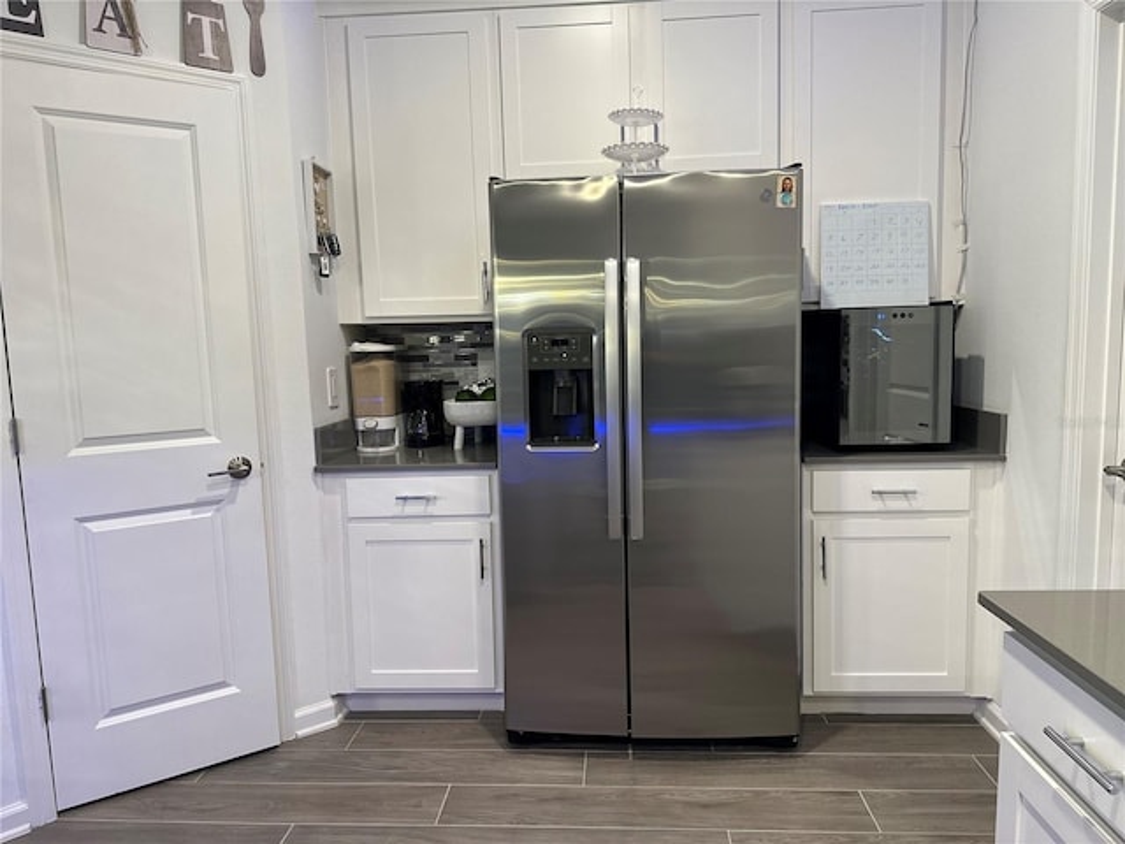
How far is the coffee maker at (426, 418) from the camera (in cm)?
276.2
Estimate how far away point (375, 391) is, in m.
2.613
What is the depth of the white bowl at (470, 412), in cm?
260.9
